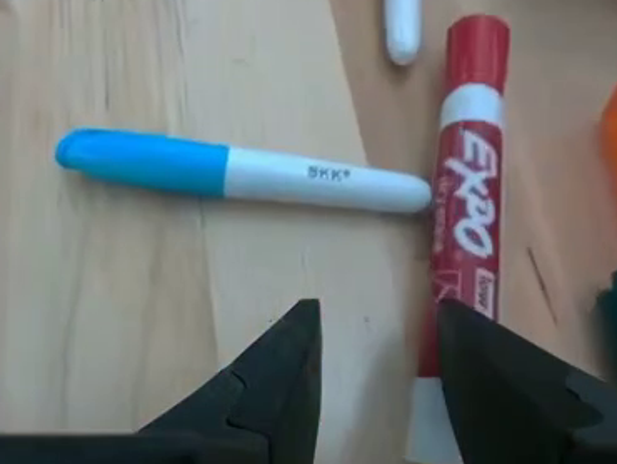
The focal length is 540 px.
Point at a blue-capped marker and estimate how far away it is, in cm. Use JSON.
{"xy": [160, 162], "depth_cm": 12.3}
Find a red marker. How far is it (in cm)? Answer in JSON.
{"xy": [467, 187], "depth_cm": 12.7}
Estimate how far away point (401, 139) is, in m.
0.149
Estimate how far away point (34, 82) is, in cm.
13.9
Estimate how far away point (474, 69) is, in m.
0.144
